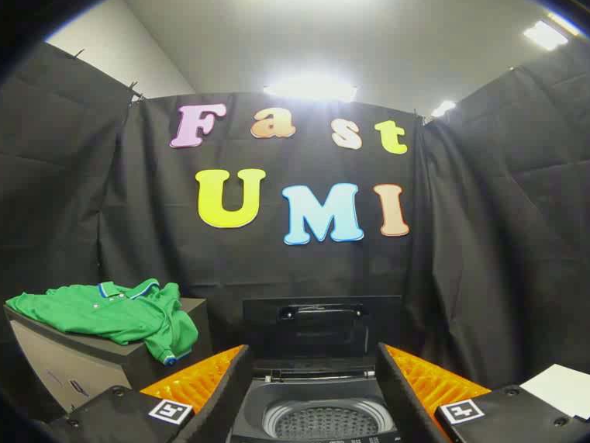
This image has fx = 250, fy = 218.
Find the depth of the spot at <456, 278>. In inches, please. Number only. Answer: 36.7
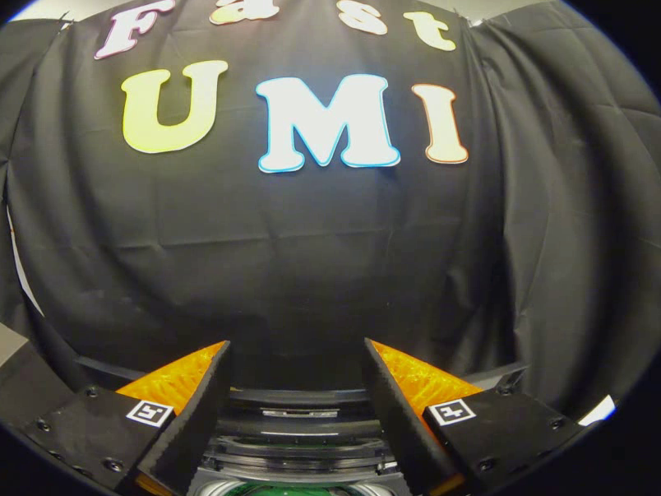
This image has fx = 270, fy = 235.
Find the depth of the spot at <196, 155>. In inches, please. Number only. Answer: 23.6
